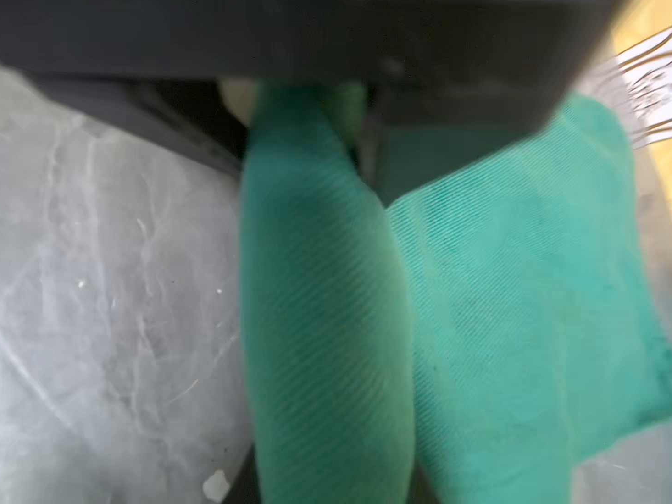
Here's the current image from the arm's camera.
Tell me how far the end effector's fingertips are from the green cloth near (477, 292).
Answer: around 8.6 centimetres
